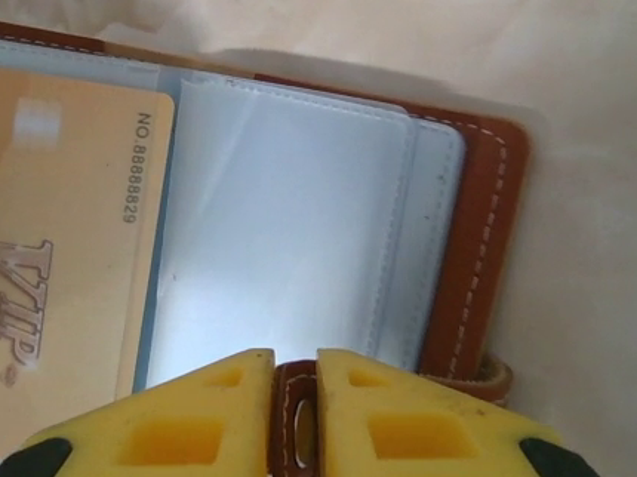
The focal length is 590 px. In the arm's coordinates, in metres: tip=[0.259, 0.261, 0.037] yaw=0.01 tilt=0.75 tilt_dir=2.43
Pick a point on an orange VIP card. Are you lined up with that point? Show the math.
Orange VIP card: at (21, 179)
Where the gripper would land if lowered vertically: (297, 377)
Gap right in the picture ≈ -0.058 m
Gap up in the picture ≈ 0.032 m
Picture right, in the arm's axes = (cos(yaw), sin(yaw)) = (cos(0.01), sin(0.01)) = (1.000, 0.010)
Picture up, in the arm's axes = (-sin(yaw), cos(yaw)) = (-0.010, 1.000)
Move = gap right × picture right + gap up × picture up = -0.058 × (1.000, 0.010) + 0.032 × (-0.010, 1.000) = (-0.058, 0.031) m
Target = tip + move = (0.259, 0.261) + (-0.058, 0.031) = (0.201, 0.292) m
Distance to move = √((-0.058)² + 0.031²) = 0.066 m
Lined up (within 0.02 m)? 0.066 ≥ 0.02, so no
